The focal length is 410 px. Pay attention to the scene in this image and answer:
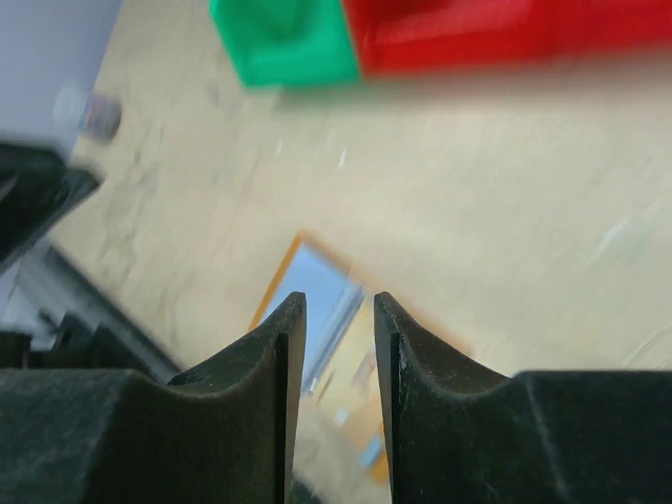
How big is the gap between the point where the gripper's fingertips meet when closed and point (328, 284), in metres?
0.15

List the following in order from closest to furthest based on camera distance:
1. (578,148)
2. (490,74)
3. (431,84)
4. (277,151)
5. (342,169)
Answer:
(578,148), (490,74), (431,84), (342,169), (277,151)

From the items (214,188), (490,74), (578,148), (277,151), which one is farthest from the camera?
(214,188)

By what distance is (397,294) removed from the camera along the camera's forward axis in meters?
0.28

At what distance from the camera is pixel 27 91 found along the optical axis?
556 millimetres

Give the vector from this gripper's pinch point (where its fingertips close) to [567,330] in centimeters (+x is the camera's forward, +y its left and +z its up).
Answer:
(6.8, -12.1, -2.3)

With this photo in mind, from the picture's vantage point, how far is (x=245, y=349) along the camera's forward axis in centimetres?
9.2

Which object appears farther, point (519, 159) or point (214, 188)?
point (214, 188)

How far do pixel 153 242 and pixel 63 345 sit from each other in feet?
0.66

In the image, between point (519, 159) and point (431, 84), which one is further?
point (431, 84)

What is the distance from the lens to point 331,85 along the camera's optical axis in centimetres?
33.3

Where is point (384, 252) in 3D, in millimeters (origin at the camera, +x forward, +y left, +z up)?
(286, -29, 4)

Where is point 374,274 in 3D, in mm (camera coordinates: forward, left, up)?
(288, -22, -12)

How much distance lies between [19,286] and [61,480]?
2.533 feet

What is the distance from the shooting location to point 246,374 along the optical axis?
76 mm

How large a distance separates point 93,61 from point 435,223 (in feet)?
1.98

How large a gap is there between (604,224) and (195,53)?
43.3 cm

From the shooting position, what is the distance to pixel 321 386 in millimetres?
301

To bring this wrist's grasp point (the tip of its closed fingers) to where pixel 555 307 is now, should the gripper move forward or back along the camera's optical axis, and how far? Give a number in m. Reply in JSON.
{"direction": "forward", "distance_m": 0.073}

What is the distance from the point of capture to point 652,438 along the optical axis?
3.1 centimetres

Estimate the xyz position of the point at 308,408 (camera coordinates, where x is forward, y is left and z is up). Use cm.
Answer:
(30.5, 2.6, -11.2)

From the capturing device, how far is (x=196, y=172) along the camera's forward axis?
419 mm

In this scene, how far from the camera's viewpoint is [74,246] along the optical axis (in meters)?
0.55

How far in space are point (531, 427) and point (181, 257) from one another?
0.42m

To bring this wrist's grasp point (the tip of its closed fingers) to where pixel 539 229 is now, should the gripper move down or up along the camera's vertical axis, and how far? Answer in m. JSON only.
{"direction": "up", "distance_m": 0.032}

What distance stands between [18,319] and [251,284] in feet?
1.64

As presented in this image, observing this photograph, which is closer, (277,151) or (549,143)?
(549,143)
